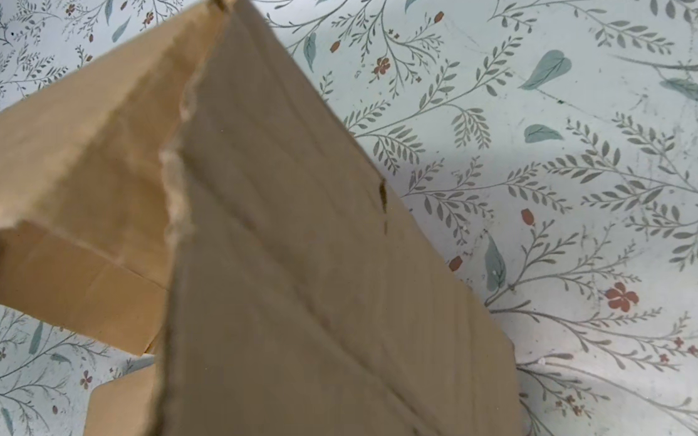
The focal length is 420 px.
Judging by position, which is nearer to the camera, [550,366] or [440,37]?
[550,366]

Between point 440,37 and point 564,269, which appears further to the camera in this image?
point 440,37

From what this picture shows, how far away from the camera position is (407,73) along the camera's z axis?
29.6 cm

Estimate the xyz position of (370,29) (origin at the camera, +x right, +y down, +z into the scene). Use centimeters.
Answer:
(1.9, -13.1, 32.1)

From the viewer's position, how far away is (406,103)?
11.47 inches

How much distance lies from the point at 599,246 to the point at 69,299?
1.081 feet

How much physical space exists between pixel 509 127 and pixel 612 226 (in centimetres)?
8.2

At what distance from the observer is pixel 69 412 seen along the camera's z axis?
397 millimetres

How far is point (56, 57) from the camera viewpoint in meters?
0.538

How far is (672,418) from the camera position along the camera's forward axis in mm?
176

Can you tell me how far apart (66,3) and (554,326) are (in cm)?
61.6

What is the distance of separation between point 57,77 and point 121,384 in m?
0.356

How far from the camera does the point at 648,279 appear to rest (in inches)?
7.58

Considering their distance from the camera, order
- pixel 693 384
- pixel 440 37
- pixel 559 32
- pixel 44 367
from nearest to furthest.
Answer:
pixel 693 384
pixel 559 32
pixel 440 37
pixel 44 367

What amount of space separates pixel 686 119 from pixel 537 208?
0.089 meters

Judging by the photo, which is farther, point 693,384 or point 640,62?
point 640,62

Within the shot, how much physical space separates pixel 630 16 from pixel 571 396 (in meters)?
0.205

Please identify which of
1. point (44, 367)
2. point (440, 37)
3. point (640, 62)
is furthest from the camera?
point (44, 367)

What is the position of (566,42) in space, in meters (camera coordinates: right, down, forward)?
(0.133, -0.101, 0.241)

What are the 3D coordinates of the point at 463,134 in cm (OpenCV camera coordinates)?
(7.4, -5.0, 26.4)

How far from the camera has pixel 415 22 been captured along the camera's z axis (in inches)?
11.88

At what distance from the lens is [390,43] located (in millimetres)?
309

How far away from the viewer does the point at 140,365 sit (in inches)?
14.44
